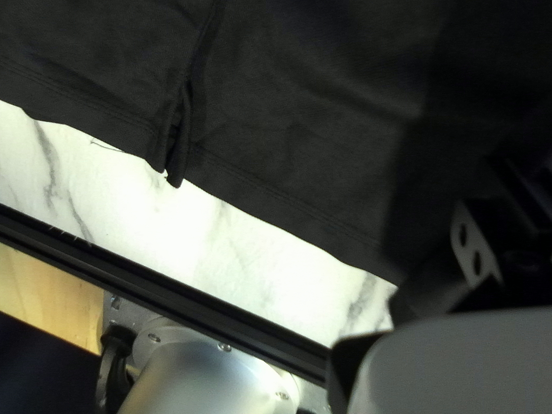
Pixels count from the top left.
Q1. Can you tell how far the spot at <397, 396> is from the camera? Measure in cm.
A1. 7.2 cm

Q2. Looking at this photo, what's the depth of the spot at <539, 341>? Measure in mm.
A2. 77 mm

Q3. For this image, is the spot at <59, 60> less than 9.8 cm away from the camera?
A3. no

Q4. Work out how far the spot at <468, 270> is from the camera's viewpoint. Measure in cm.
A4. 13.8 cm

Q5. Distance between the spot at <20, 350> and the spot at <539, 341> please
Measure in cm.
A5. 72.2 cm

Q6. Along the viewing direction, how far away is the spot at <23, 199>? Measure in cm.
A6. 33.7 cm

